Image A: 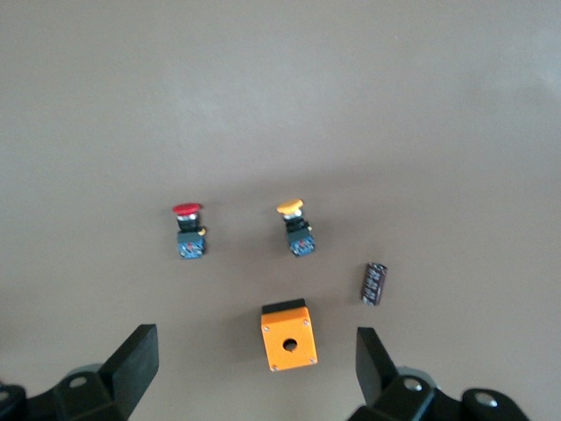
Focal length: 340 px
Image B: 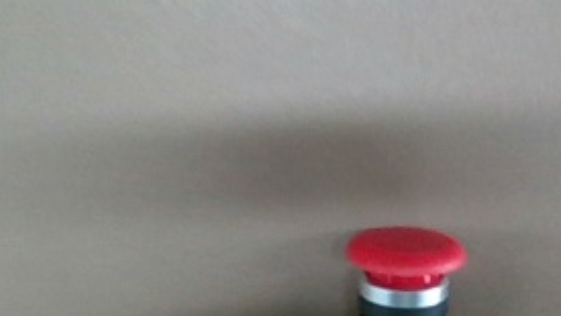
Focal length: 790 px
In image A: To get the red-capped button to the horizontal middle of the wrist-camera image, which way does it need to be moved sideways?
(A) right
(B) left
A

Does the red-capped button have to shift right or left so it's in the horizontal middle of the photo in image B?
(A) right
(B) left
B

